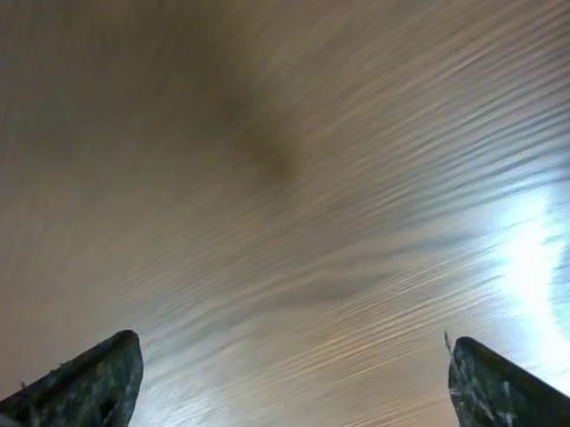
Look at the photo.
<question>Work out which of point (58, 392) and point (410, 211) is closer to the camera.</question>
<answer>point (58, 392)</answer>
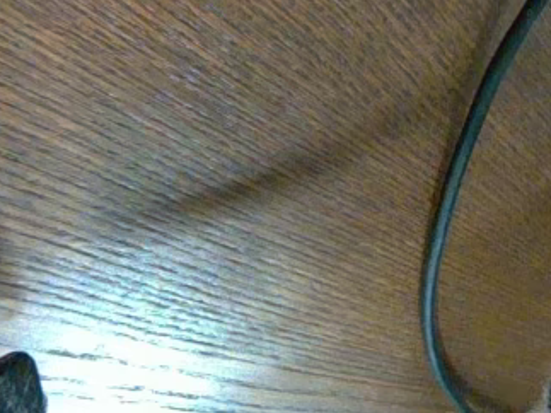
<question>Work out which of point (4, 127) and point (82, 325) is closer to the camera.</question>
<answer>point (4, 127)</answer>
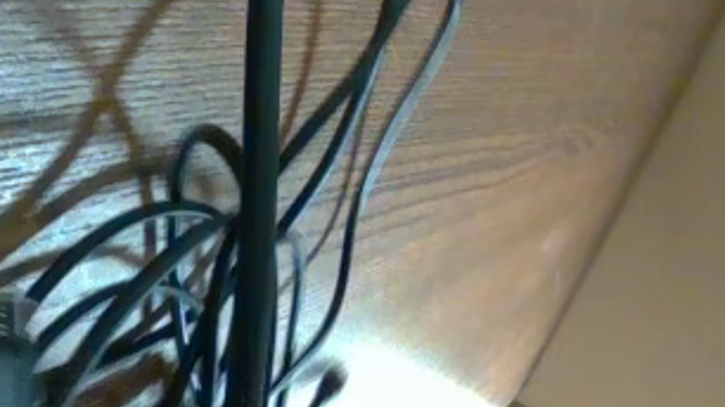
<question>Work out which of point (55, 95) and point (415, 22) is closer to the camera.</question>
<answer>point (55, 95)</answer>
